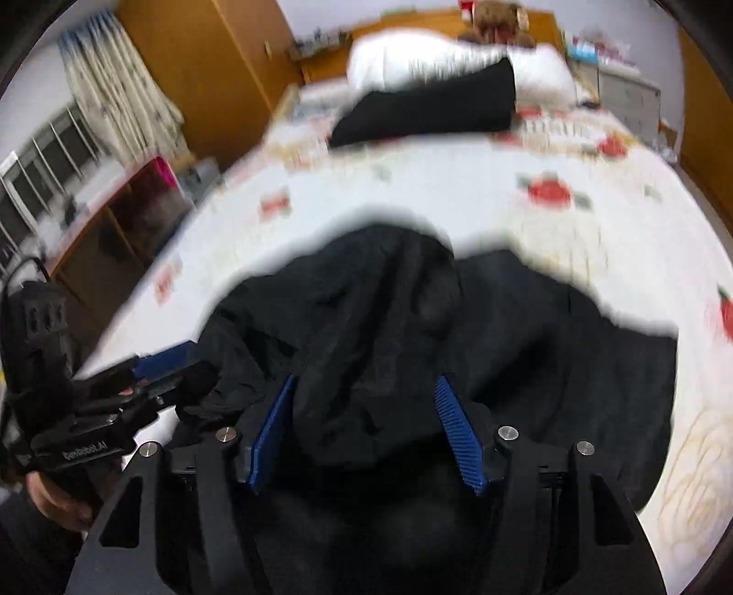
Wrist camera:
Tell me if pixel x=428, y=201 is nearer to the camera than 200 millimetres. No
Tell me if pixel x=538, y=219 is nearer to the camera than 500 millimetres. Yes
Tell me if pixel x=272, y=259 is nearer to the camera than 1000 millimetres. Yes
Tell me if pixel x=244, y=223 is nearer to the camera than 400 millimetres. No
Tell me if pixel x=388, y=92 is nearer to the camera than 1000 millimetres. Yes
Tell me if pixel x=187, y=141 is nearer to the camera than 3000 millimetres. Yes
